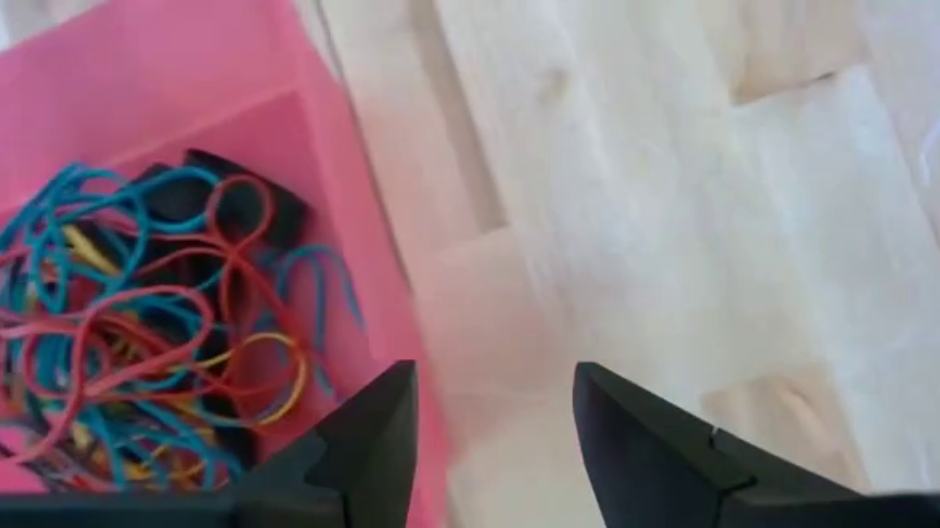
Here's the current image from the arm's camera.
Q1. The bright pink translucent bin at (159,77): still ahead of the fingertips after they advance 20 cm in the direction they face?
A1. No

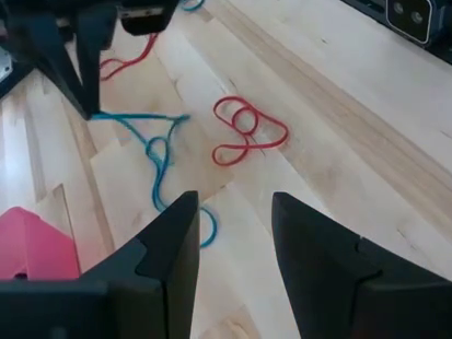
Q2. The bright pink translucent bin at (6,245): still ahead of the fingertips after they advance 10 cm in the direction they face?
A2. Yes

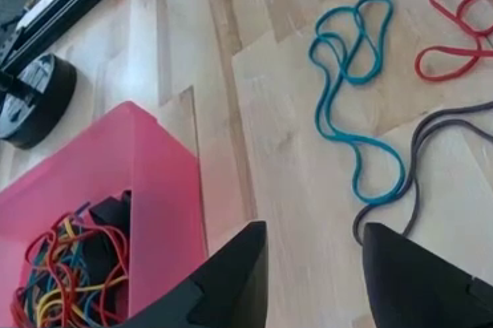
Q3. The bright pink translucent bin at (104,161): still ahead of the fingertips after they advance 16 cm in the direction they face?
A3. Yes

